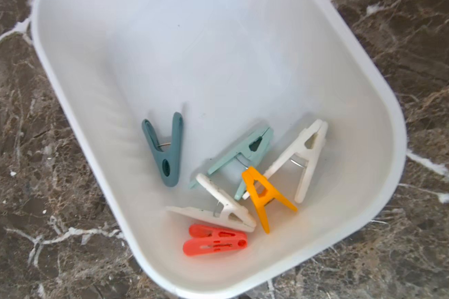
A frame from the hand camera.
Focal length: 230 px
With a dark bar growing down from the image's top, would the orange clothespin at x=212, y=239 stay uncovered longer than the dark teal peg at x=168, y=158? yes
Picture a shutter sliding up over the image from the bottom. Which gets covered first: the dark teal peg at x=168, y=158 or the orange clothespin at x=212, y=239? the orange clothespin
